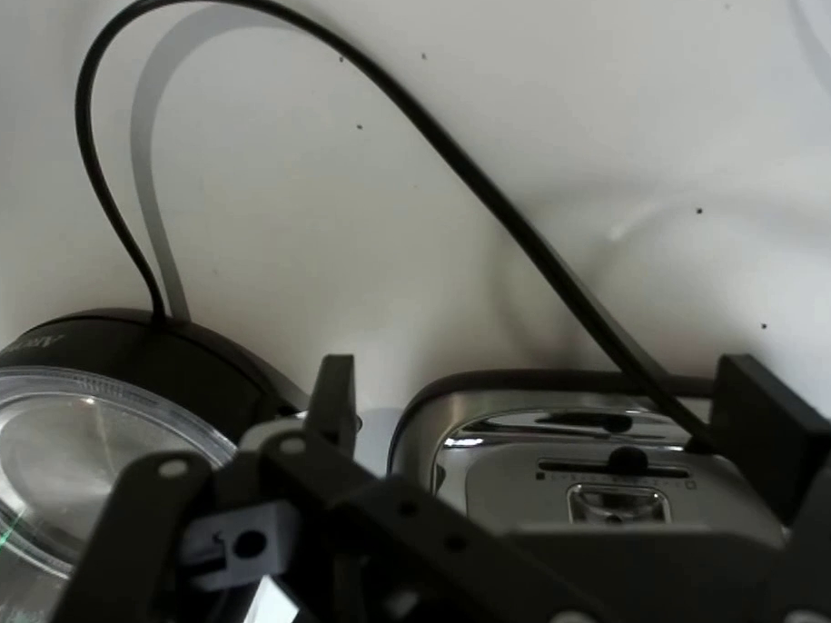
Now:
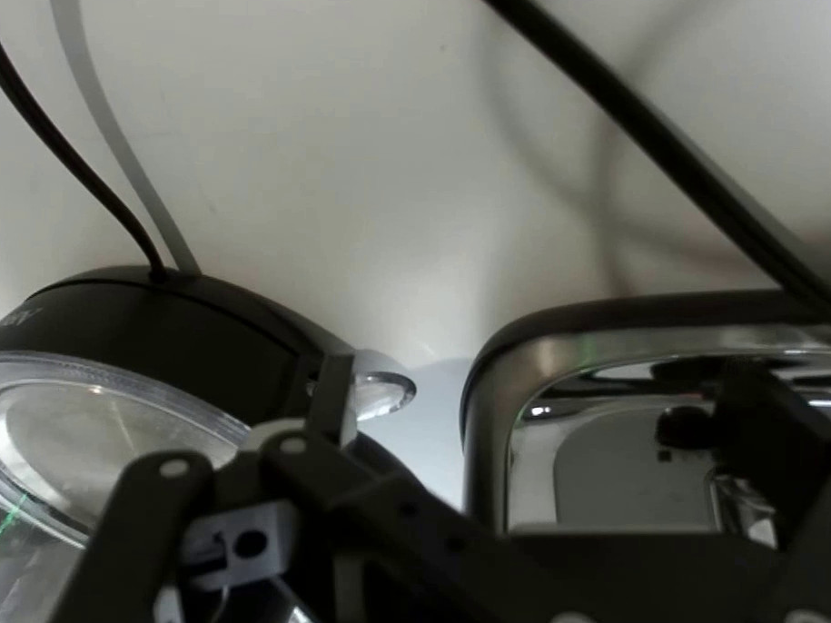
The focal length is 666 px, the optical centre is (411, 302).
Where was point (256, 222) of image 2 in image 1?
[248, 285]
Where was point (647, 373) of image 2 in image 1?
[528, 421]
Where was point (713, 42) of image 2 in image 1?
[584, 208]
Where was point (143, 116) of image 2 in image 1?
[178, 198]
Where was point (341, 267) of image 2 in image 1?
[309, 327]
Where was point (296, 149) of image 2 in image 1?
[293, 237]
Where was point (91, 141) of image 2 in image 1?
[128, 209]
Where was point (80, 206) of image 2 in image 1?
[101, 257]
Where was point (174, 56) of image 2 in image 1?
[216, 161]
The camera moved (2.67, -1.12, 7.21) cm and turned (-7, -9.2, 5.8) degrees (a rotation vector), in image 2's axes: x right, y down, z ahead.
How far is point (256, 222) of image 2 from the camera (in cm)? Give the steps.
In image 1: (248, 285)
Lens distortion: small
Without the rotation = (248, 285) rotated by (7, 9.2, -5.8) degrees = (352, 215)
Parallax in x = 352 - 256 = 96 px
Pixels from centre = 352 - 411 = -59 px
Depth = (focal length * move right - pixels from centre * move ahead) / parallax = (666 * 2.67 - (-59) * 7.21) / 96 = (1778.22 - (-425.39)) / 96 = 2203.61 / 96 = 23.0 cm
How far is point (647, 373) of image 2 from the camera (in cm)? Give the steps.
In image 1: (528, 421)
Lens distortion: small
Without the rotation = (528, 421) rotated by (7, 9.2, -5.8) degrees = (648, 323)
Parallax in y = 323 - 373 = -50 px
Pixels from centre = 323 - 302 = 21 px
Depth = (focal length * move down - pixels from centre * move ahead) / parallax = (666 * (-1.12) - 21 * 7.21) / (-50) = (-745.92 - 151.41) / (-50) = -897.33 / (-50) = 17.9 cm
